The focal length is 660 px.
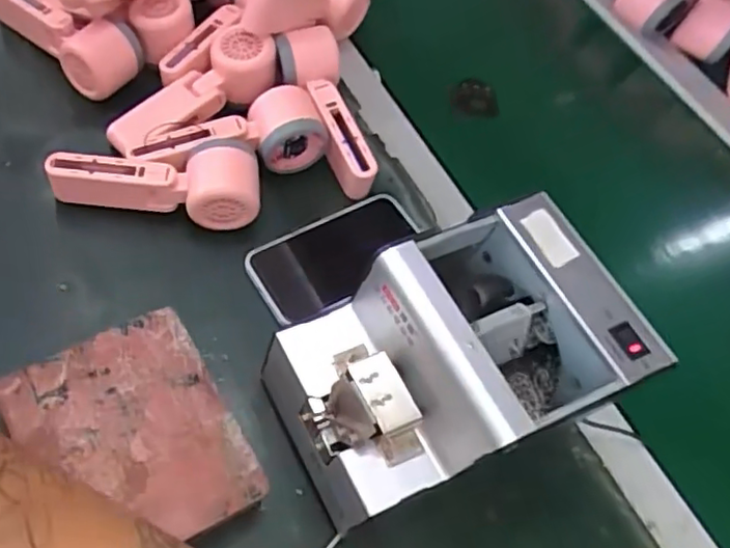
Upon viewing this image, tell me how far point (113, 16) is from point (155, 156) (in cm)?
15.4

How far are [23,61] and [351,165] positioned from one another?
13.09 inches

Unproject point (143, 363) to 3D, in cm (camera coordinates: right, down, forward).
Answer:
(-15.0, 6.1, 42.3)

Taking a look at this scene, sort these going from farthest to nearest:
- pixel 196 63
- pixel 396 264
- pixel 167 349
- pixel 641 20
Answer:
pixel 641 20 → pixel 196 63 → pixel 167 349 → pixel 396 264

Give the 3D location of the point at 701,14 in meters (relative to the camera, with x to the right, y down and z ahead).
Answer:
(0.336, -0.269, 0.770)

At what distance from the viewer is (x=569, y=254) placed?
41.8 cm

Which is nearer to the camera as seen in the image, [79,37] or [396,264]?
[396,264]

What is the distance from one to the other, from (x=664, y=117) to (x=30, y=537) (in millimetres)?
820

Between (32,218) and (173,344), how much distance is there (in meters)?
0.19

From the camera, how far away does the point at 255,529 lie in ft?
1.44

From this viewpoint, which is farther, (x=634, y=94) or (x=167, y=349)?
(x=634, y=94)

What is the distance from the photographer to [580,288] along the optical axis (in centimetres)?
40.7

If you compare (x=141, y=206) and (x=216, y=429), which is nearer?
(x=216, y=429)

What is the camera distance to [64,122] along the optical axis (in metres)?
0.55

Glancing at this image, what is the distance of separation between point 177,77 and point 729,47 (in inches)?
22.98

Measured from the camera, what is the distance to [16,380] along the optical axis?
0.39 m

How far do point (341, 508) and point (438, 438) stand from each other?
88 millimetres

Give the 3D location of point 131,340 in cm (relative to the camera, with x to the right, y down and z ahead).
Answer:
(-16.1, 4.6, 42.8)

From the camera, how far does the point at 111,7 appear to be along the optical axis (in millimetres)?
548

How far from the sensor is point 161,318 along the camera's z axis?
1.439ft

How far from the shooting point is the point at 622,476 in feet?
1.70

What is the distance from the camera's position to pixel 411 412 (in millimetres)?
391

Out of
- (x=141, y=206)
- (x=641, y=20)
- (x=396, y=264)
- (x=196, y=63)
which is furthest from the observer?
(x=641, y=20)
